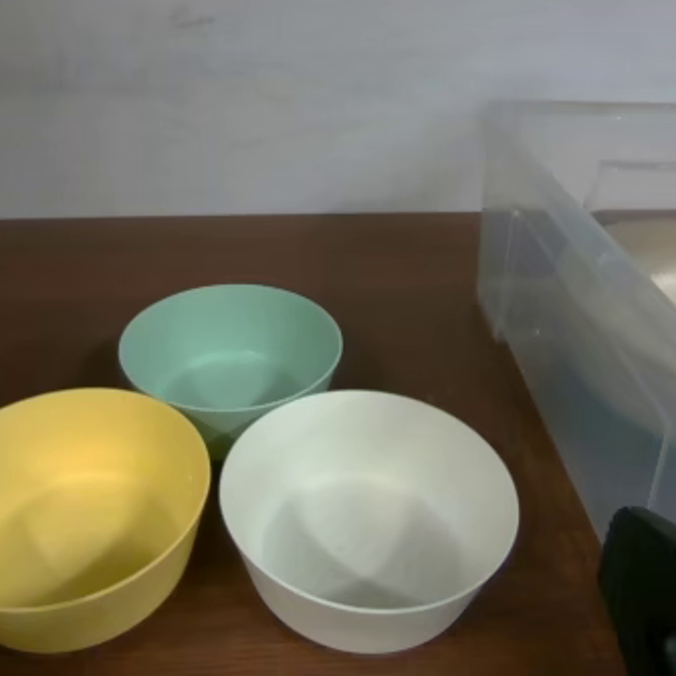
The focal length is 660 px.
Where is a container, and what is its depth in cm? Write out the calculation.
Pixel: (368, 503)
Endpoints: (277, 614), (444, 412)
Size in pixels = √((444 - 277)² + (614 - 412)²) = 262 px
Actual size ≈ 11.6 cm
Depth = focal length × actual size / size in pixels = 660 × 11.6 / 262 = 29.2 cm
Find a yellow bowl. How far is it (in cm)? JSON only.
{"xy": [73, 475], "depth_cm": 32.1}
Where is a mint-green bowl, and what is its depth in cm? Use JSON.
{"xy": [235, 346], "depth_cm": 41.5}
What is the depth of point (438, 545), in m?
0.29
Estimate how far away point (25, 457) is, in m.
0.31
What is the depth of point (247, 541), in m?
0.27
